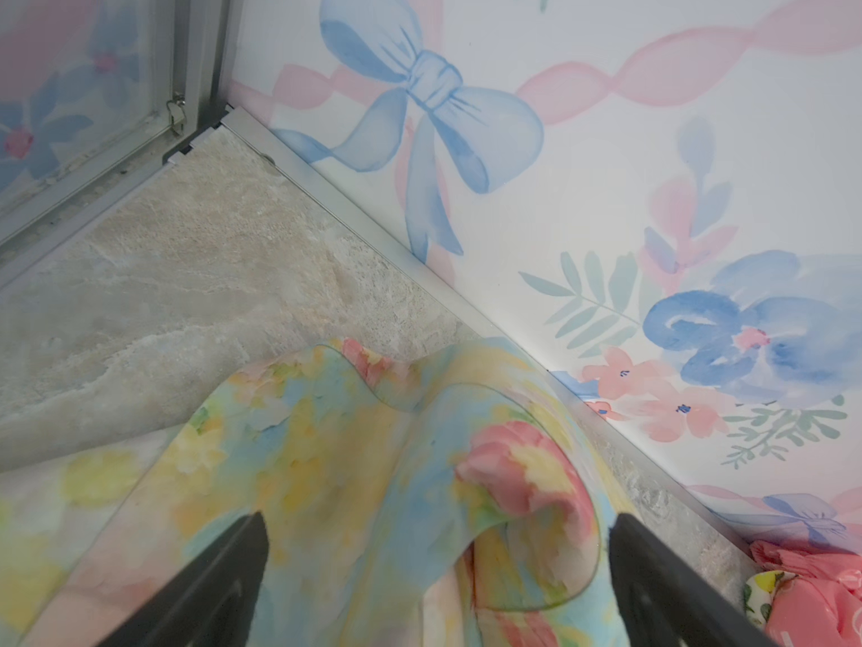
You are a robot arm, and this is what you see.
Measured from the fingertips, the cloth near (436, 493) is 1.5 cm away.
